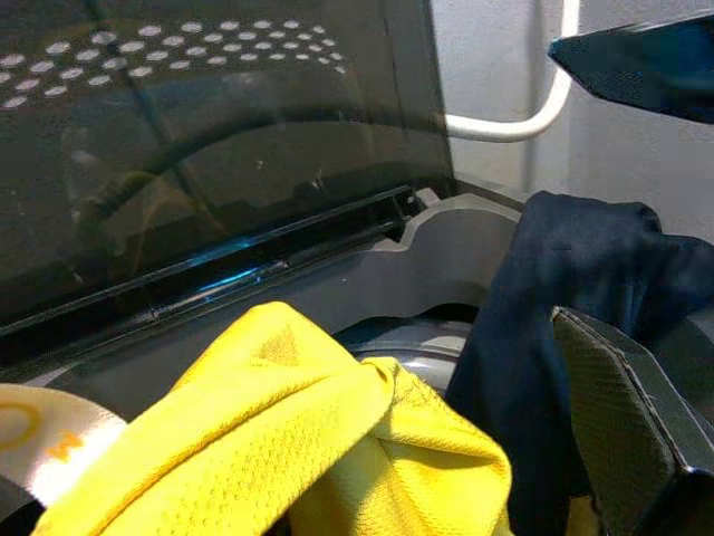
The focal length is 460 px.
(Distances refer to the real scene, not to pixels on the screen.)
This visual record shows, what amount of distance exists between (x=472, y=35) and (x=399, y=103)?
0.983 feet

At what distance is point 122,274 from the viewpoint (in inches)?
12.97

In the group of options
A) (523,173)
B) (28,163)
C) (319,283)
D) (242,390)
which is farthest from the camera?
(523,173)

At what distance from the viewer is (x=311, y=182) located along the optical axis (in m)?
0.371

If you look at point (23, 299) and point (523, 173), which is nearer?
point (23, 299)

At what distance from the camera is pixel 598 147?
714 millimetres

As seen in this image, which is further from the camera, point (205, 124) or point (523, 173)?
point (523, 173)

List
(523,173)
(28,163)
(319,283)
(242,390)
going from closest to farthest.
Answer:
(242,390) < (28,163) < (319,283) < (523,173)

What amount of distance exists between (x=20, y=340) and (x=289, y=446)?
1.067ft

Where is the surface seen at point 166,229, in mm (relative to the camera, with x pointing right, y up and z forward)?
(-142, 28, 333)

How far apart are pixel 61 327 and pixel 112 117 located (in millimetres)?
152

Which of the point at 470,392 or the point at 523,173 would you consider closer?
the point at 470,392

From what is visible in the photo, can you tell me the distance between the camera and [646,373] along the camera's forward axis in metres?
0.076

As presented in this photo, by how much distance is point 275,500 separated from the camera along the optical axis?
70 millimetres

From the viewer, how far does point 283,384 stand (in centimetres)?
8.7

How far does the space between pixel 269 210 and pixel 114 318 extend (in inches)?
5.51

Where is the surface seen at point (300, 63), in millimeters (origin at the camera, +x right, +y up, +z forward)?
(-44, 150, 333)

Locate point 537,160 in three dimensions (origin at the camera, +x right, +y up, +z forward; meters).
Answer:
(0.282, 0.170, 0.721)

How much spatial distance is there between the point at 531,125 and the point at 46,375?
17.90 inches

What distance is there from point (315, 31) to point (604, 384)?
0.324 meters

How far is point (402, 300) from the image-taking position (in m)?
0.400

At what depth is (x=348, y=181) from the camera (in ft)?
1.260

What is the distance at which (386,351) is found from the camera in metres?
0.440
